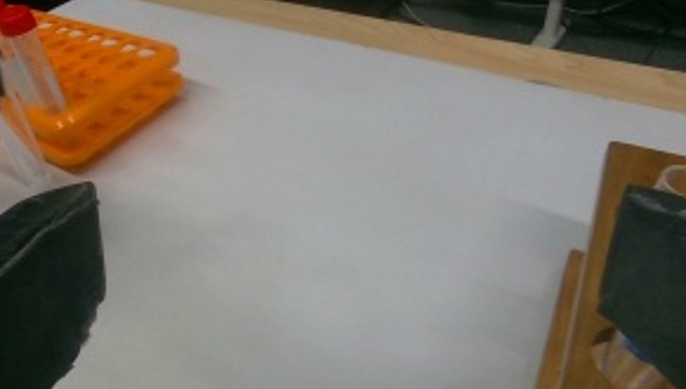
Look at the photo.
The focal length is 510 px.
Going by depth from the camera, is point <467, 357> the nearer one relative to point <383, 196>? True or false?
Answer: True.
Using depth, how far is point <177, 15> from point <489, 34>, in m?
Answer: 1.434
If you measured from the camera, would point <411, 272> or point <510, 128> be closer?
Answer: point <411, 272>
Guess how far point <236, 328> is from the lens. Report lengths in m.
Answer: 0.261
